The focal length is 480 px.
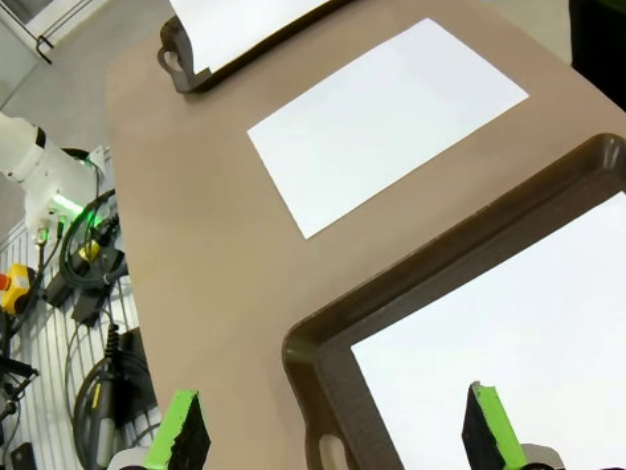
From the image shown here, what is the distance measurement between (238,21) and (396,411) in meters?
0.70

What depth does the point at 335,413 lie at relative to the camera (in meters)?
0.40

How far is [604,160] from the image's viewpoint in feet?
1.30

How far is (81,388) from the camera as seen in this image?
0.71 meters

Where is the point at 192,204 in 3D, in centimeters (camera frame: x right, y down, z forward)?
(-15.7, -4.0, 61.1)

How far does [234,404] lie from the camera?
0.45 metres

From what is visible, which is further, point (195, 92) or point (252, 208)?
point (195, 92)

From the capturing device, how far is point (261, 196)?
0.57 metres

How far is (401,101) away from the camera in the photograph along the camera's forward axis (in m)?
0.55

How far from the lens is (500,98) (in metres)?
0.49

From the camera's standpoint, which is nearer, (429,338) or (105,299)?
(429,338)

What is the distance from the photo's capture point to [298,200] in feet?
1.77

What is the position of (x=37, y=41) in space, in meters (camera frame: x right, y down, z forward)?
(-2.746, -1.937, 3.939)

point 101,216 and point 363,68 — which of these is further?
point 101,216

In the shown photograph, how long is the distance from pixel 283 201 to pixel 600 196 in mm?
340

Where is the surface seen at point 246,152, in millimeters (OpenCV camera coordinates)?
(-87, -107, 614)

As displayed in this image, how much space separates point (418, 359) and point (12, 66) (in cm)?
509.6

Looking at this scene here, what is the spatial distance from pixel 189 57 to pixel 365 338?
0.62m

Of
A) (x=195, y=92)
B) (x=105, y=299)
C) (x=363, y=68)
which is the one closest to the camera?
(x=363, y=68)

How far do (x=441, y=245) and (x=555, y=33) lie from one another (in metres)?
1.67

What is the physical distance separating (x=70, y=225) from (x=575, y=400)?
91.3 cm

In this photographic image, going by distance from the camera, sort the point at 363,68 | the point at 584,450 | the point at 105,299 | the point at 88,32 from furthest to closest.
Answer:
the point at 88,32 > the point at 105,299 > the point at 363,68 > the point at 584,450

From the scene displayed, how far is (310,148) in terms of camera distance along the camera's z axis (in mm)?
571
